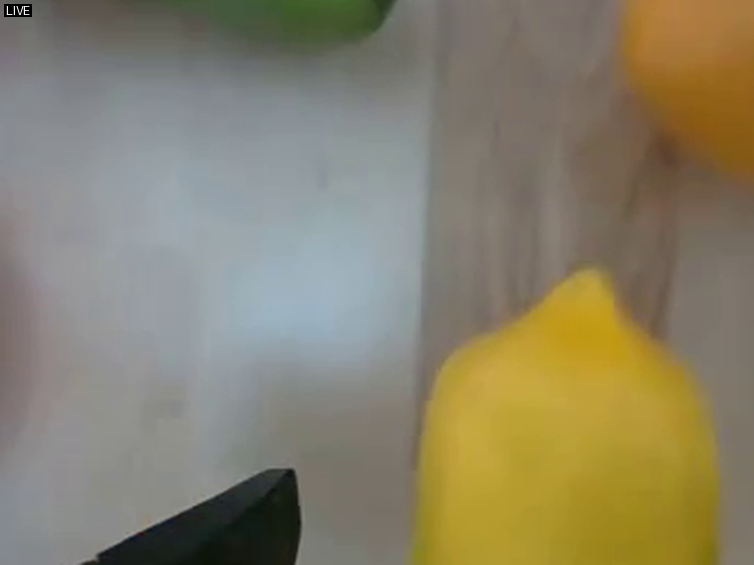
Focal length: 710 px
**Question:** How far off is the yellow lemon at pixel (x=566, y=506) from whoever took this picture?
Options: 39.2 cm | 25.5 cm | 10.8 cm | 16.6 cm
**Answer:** 10.8 cm

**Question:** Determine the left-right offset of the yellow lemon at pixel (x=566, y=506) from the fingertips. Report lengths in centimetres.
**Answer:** Right: 0.3 cm

